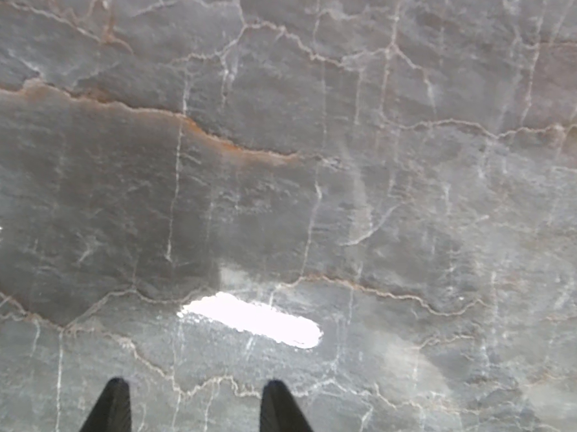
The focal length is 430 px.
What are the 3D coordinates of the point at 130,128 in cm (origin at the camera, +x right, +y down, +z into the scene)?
(-3.8, -2.0, 9.8)

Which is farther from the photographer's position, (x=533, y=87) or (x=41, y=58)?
(x=533, y=87)

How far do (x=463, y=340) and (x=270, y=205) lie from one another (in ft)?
0.269

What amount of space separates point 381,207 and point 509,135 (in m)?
0.043

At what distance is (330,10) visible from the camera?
108 mm

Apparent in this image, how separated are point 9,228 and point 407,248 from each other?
0.362 feet

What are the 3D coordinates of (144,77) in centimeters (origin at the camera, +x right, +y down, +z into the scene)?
(-3.4, -3.1, 9.5)

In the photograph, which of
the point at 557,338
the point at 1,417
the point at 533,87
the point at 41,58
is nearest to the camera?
the point at 41,58

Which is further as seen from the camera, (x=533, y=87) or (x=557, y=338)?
(x=557, y=338)

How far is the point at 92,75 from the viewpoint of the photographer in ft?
0.297

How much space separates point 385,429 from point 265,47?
0.122 m

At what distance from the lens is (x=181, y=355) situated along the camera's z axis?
12.2cm

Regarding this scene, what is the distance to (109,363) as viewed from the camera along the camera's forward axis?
115 mm

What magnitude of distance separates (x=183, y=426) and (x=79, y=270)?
55 mm

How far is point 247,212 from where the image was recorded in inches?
4.60

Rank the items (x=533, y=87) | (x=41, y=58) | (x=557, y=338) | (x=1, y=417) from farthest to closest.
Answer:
(x=557, y=338) → (x=533, y=87) → (x=1, y=417) → (x=41, y=58)

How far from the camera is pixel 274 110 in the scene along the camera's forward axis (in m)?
0.111

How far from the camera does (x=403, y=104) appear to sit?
0.125 meters

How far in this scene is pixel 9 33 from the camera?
0.081 metres

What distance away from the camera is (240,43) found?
4.01 inches

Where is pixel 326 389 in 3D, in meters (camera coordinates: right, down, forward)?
(0.010, 0.049, 0.146)

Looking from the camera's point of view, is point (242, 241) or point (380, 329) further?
point (380, 329)

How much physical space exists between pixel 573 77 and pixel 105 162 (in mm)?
135
